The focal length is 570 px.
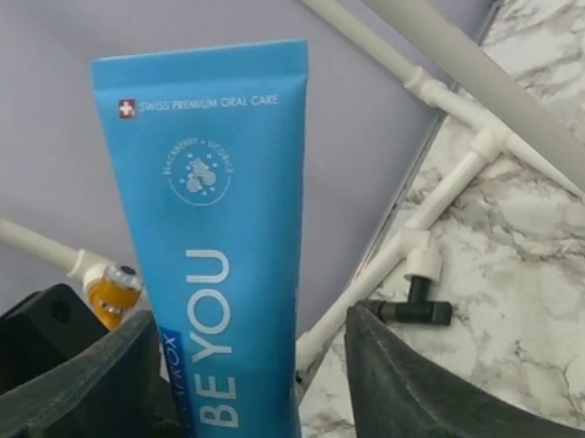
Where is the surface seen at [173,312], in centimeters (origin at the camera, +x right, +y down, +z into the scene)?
(-2.5, 2.0, 11.6)

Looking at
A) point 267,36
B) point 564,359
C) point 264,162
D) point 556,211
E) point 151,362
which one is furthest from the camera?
point 267,36

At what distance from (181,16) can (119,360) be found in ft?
2.00

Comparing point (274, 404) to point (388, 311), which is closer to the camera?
point (274, 404)

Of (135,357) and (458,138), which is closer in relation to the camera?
(135,357)

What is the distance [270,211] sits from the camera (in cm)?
10.7

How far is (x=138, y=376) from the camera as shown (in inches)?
4.81

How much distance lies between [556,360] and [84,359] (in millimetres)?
459

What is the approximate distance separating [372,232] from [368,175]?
0.08 meters

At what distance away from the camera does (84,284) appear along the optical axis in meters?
0.57

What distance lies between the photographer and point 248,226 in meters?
0.11

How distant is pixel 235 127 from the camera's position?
0.335 ft

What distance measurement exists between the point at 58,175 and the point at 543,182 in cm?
50.7

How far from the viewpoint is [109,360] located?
0.345 ft

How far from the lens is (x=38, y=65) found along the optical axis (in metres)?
0.59

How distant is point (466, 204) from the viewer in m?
0.65

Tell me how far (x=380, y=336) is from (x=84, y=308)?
4.57 inches

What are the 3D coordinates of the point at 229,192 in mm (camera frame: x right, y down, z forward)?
(-12, -5, 106)

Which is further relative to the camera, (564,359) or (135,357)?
(564,359)

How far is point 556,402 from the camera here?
0.45 m

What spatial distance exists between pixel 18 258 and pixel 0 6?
259 mm

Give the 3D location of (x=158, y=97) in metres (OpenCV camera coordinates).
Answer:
(-0.024, -0.022, 0.102)

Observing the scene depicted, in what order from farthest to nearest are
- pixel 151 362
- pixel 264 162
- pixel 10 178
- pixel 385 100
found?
pixel 385 100 → pixel 10 178 → pixel 151 362 → pixel 264 162
